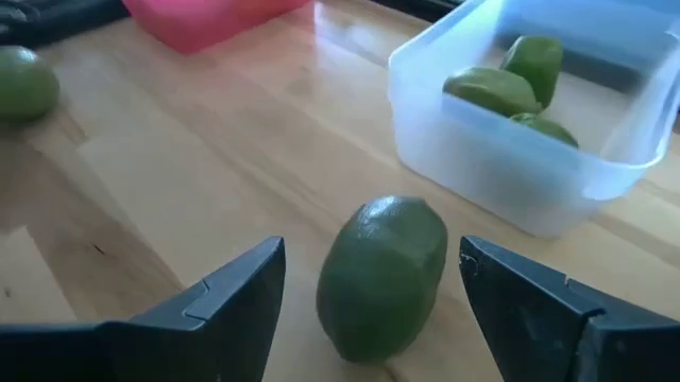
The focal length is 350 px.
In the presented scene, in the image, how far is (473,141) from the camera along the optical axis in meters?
0.173

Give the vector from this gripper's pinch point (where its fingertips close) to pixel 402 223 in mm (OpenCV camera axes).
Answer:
(13, -6, 34)

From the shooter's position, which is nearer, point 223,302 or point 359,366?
point 223,302

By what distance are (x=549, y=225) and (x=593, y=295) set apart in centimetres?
12.7

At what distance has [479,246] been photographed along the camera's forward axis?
95 millimetres

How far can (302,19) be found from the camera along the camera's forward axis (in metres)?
0.360

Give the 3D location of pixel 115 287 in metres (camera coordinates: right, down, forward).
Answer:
(-0.118, 0.048, 0.176)

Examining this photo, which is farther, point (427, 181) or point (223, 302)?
point (427, 181)

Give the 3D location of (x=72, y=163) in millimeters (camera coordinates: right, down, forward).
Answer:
(-186, -20, 233)

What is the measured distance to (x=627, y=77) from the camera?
257mm

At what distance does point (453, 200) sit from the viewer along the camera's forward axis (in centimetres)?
20.8

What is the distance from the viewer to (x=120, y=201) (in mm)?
212

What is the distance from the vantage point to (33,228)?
0.656 ft

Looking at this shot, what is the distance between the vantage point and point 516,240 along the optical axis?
0.623 ft

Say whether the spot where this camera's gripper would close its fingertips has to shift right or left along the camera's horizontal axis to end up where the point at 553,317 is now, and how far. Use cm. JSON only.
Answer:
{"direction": "right", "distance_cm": 2.9}

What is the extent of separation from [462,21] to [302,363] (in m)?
0.225

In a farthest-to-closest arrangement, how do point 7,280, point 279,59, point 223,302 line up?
point 279,59 > point 7,280 > point 223,302

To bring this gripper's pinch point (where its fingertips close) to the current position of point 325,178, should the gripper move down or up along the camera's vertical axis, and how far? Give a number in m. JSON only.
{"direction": "up", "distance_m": 0.027}

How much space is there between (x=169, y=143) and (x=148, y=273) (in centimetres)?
10.2

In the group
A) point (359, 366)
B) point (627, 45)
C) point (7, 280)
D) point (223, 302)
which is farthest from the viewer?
point (627, 45)

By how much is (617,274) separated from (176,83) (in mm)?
335

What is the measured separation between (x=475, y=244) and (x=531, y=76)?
0.185m

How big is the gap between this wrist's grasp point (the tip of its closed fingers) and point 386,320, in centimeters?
3.6

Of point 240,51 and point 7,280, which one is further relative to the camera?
point 240,51

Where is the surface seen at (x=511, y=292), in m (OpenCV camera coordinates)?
(0.038, 0.023, 0.079)

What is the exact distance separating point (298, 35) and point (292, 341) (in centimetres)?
28.8

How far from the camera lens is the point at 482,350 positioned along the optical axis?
0.155 m
